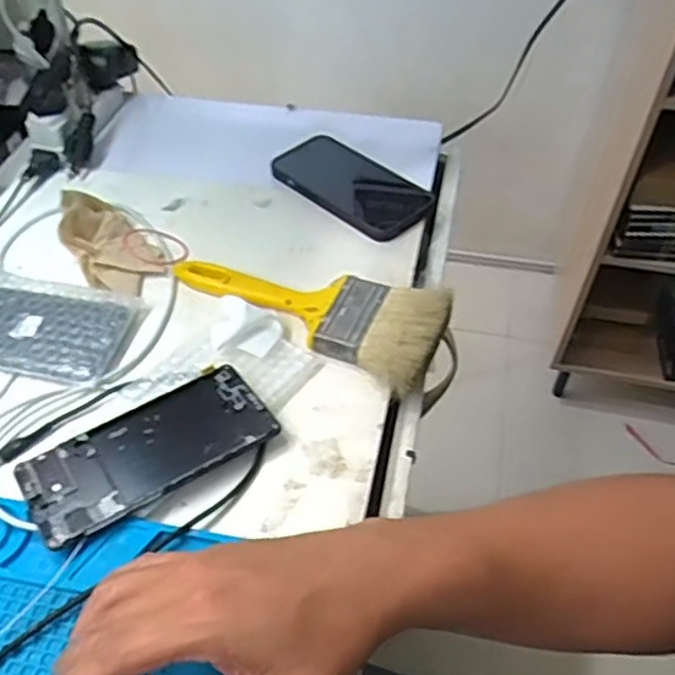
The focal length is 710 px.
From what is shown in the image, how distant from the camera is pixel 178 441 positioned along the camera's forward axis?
45.6 cm

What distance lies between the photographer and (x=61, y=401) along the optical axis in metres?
0.483

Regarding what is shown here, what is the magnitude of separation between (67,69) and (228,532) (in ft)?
1.721

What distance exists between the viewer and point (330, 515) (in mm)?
434

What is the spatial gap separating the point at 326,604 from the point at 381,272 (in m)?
0.316

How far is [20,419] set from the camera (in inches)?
18.55

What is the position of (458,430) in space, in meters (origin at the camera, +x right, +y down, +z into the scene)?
(0.223, 0.173, 1.326)

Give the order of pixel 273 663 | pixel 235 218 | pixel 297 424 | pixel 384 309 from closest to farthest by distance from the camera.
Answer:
1. pixel 273 663
2. pixel 297 424
3. pixel 384 309
4. pixel 235 218

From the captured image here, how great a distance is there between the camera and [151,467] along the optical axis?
441 mm

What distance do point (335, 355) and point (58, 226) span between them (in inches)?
10.19

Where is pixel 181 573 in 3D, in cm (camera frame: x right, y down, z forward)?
(-7.2, 11.0, 32.2)

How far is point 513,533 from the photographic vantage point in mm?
366

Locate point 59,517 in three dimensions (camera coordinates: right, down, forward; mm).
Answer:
(-167, 108, 412)

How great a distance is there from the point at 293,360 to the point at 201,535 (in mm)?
147

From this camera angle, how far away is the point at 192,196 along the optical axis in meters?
0.670

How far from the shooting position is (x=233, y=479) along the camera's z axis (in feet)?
1.448

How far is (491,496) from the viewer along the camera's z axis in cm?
132.9

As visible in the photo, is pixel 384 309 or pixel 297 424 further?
pixel 384 309

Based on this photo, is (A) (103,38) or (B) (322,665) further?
(A) (103,38)

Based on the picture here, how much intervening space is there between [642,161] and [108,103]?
74.2 centimetres

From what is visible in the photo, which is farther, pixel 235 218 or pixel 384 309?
pixel 235 218

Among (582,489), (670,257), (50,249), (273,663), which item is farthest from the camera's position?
(670,257)

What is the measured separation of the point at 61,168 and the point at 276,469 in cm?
40.3
